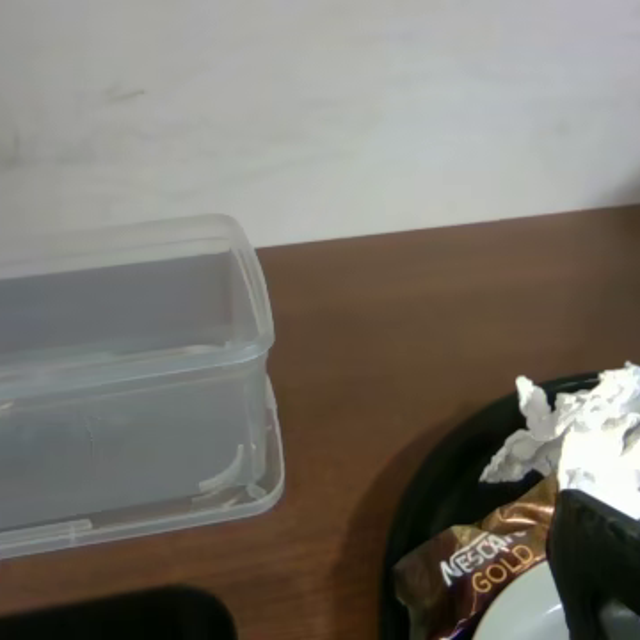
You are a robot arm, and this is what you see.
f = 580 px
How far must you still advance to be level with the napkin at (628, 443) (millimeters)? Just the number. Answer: 158
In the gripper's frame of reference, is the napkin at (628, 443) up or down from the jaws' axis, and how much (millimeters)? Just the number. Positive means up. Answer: -107
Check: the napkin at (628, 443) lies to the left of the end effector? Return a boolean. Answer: False
